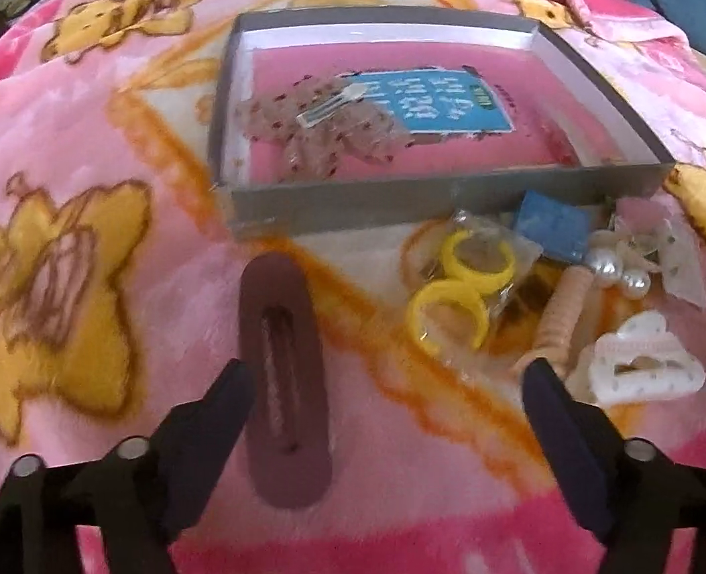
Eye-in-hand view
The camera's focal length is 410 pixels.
### Would you say point x=475, y=133 or point x=117, y=212 is farther from the camera?
Point x=475, y=133.

### Compare the depth of point x=487, y=80 and point x=391, y=290. Which is farther?
Point x=487, y=80.

### Estimate how far from the lens point x=326, y=297 is. (Unit: inches)
7.7 in.

### what is distance of point x=556, y=51 to the camera
(Unit: inches)
12.7 in.

### Less than 3 in from the camera: is that where point x=435, y=413 is? Reply YES or NO.
NO.

